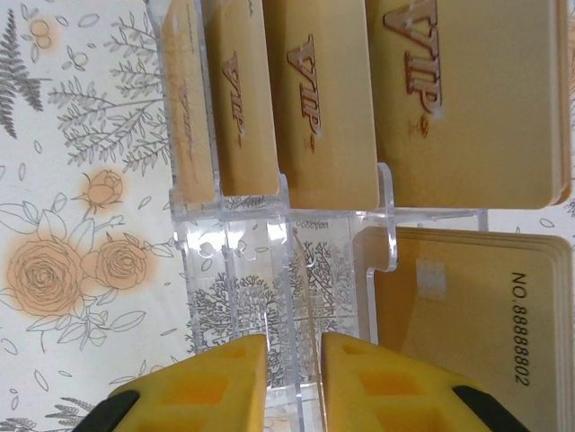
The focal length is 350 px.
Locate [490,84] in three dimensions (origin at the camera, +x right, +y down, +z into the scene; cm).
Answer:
(4.1, -2.7, 7.1)

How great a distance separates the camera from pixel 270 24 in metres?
0.116

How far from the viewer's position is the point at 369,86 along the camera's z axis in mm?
84

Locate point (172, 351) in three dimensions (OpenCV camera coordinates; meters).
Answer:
(-0.063, 0.072, 0.187)

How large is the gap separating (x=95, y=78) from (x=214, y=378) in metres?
0.166

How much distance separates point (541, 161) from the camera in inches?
2.59

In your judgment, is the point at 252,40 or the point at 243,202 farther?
the point at 243,202

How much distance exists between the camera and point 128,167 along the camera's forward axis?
0.582 ft

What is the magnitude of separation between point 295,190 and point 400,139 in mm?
39

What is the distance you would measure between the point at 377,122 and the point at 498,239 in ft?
0.140

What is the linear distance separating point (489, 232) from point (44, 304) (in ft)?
0.687

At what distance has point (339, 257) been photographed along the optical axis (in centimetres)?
17.8

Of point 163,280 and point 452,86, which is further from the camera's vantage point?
point 163,280

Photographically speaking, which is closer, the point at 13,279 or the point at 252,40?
the point at 252,40

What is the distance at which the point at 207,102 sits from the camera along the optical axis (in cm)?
12.7

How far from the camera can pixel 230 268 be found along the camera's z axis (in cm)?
18.1

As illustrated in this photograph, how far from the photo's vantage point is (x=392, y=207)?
0.087m

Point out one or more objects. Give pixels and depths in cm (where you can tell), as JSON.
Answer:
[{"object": "credit cards", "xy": [323, 100], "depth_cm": 9.8}, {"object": "clear stand", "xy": [270, 261]}]
